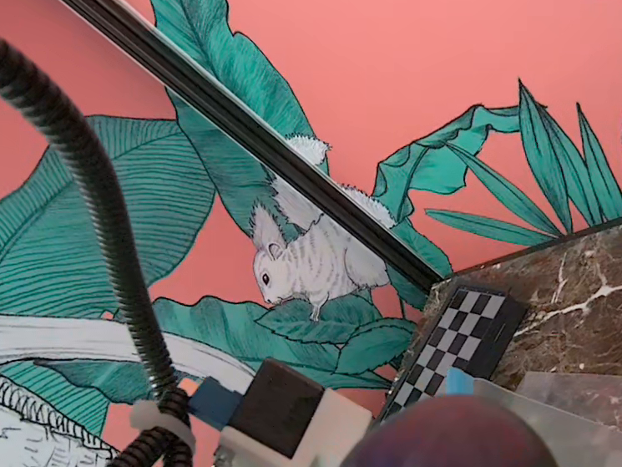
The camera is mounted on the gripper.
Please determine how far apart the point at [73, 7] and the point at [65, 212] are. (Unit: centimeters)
24.7 centimeters
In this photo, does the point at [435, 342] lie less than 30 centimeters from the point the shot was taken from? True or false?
false
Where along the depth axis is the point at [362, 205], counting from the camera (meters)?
0.878 meters
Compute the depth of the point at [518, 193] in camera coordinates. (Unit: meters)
0.682 meters
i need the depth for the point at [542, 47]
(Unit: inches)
20.9 inches
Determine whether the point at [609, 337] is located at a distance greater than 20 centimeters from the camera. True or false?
true
